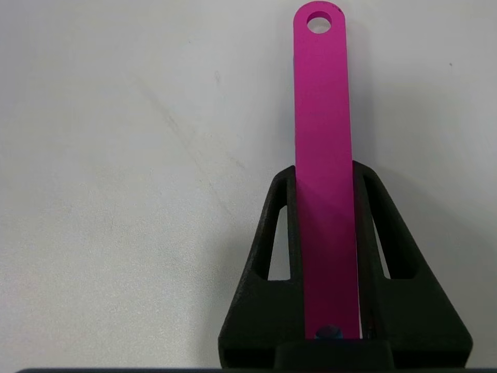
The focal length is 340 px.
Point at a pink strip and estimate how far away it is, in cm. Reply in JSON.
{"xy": [323, 129], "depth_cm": 11.8}
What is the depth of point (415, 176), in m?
0.129
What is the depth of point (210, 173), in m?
0.131
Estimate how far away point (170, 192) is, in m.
0.129
